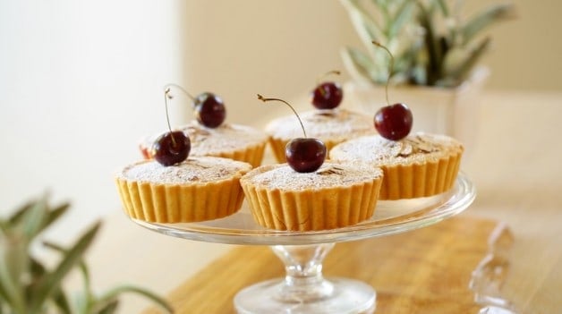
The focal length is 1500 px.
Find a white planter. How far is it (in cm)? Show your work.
Pixel: (429, 105)
Endpoints: (346, 96), (479, 110)
Apparent size = sqrt((479 - 346)^2 + (110 - 96)^2) = 134 px
Actual size ≈ 10.7 cm
Distance from the camera = focal length * actual size / apparent size = 1500 * 10.7 / 134 = 119.8 cm
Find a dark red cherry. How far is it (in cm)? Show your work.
Pixel: (305, 154)
Endpoints: (285, 155), (325, 153)
Apparent size = sqrt((325 - 285)^2 + (155 - 153)^2) = 40 px
Actual size ≈ 2.4 cm
Distance from the camera = focal length * actual size / apparent size = 1500 * 2.4 / 40 = 90.0 cm
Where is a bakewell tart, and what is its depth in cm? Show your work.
Pixel: (311, 195)
Endpoints: (247, 199), (378, 193)
Apparent size = sqrt((378 - 247)^2 + (199 - 193)^2) = 131 px
Actual size ≈ 7.7 cm
Distance from the camera = focal length * actual size / apparent size = 1500 * 7.7 / 131 = 88.2 cm
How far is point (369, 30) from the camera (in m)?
1.249
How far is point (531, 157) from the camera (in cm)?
135.6
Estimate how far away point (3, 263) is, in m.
0.638
